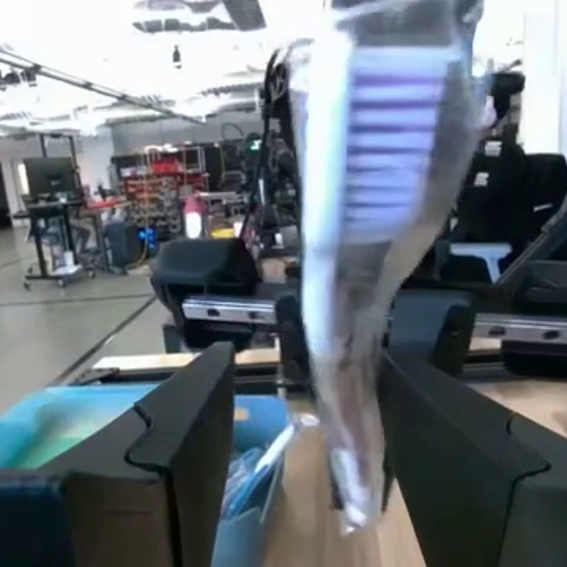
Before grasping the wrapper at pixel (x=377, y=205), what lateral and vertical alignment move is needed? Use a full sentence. Getting the TCP in line with the wrapper at pixel (x=377, y=205) takes 0.2 in to the right and 1.6 in up.
